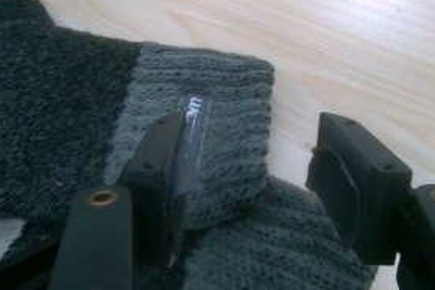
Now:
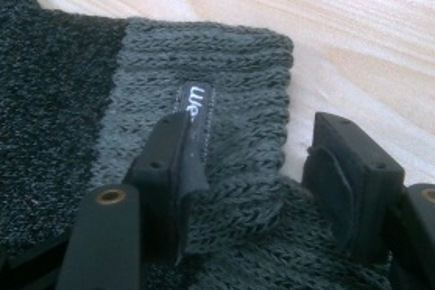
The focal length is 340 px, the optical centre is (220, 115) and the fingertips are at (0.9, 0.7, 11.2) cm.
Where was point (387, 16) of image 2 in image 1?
[348, 50]
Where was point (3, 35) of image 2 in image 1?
[41, 48]
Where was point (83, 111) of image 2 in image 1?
[101, 113]
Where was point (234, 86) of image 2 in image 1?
[227, 96]
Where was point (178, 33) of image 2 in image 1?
[183, 55]
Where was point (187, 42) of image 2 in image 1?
[190, 62]
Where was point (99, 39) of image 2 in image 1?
[118, 57]
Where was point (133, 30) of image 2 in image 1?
[146, 51]
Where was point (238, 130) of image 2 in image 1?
[230, 127]
